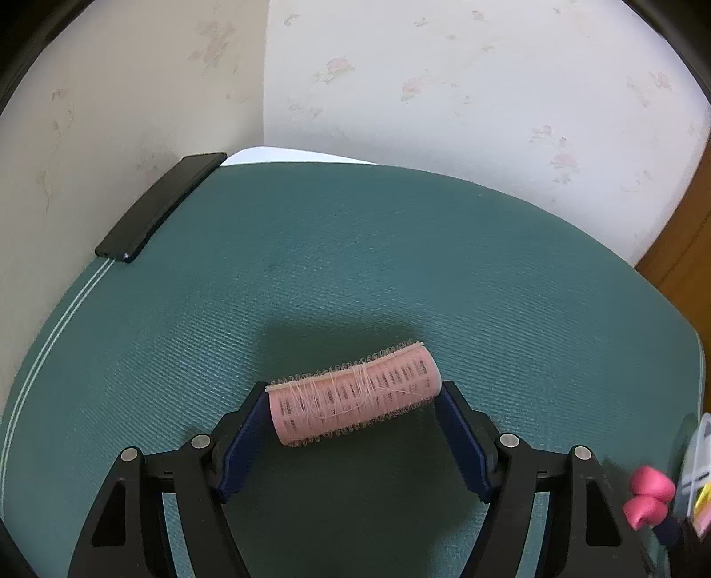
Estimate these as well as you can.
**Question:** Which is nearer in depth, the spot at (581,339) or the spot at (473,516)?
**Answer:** The spot at (473,516).

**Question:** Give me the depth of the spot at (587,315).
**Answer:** Roughly 5.9 inches.

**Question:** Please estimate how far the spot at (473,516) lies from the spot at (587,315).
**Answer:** Roughly 6.3 inches.

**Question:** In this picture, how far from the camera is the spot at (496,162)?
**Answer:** Roughly 13.9 inches.

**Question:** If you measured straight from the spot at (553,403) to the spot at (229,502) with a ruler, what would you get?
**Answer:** Roughly 7.0 inches.

